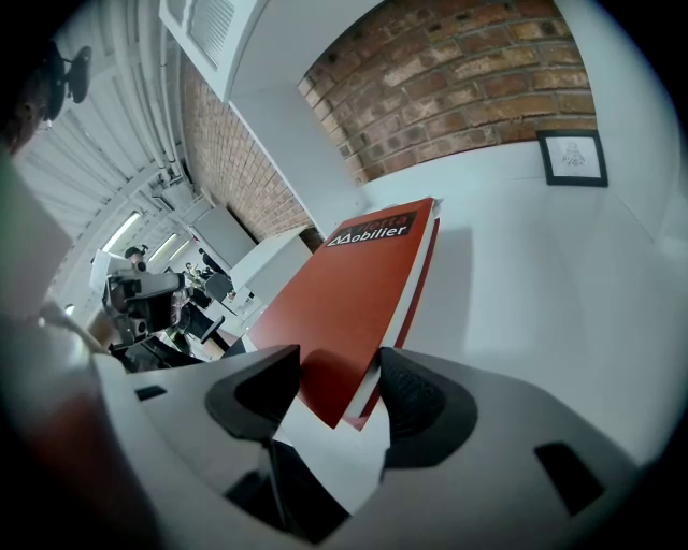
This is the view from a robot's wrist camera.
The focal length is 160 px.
Estimate the real-world distance between point x=398, y=303 and point x=369, y=126. (Unit: mm) Roughly is fine. Don't use digits.
Answer: five hundred eighty-four millimetres
Estimate the real-world distance between point x=298, y=124 and point x=209, y=365. (Unit: mm) Roughly is fine. Don't use digits.
Answer: five hundred eighty-one millimetres
Estimate the real-world distance between point x=357, y=256 and point x=238, y=261. (Unit: mm) Roughly is fine. Don't use digits.
Answer: two thousand three hundred ninety-four millimetres
Point x=398, y=303 vs point x=238, y=261: is the first one farther from the camera? Reply YES or NO.
Answer: NO
